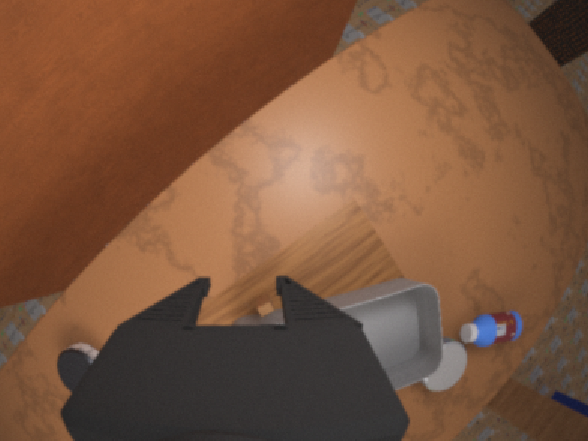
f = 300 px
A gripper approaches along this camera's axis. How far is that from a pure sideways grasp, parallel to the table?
Around 82 degrees
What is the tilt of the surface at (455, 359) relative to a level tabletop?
Around 0 degrees
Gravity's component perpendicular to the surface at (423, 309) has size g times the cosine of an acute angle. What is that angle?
Around 89 degrees
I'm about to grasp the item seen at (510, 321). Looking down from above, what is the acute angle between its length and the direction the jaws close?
Around 4 degrees
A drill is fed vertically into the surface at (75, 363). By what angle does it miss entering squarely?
Around 0 degrees
